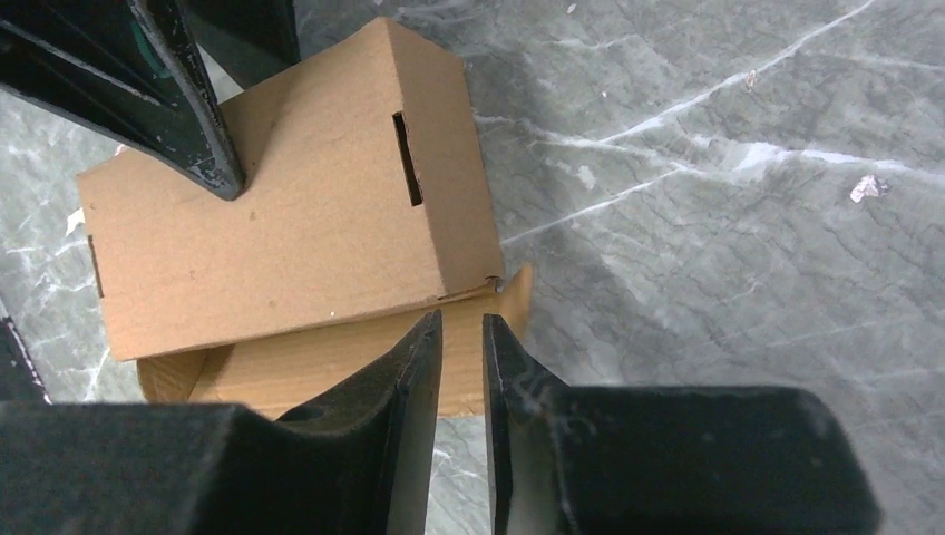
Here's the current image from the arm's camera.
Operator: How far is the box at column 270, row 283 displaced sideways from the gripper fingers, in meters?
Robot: Best guess: 0.073 m to the left.
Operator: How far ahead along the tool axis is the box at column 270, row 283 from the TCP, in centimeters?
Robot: 2.9 cm.
